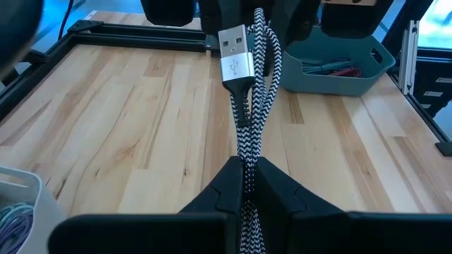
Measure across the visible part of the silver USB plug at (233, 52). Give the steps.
Actual size: about 1.3 cm
Endpoints: (221, 54), (248, 51)
Size in the image = sqrt((248 - 221)^2 + (54 - 51)^2) = 27 px
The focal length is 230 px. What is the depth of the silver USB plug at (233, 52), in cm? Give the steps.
Distance from the camera = focal length * actual size / size in the image = 230 * 1.3 / 27 = 11.1 cm
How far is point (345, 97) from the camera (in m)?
0.455
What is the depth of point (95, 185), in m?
0.297
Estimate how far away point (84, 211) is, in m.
0.274
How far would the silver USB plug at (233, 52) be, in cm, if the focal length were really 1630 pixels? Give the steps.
Distance from the camera = focal length * actual size / size in the image = 1630 * 1.3 / 27 = 78.5 cm
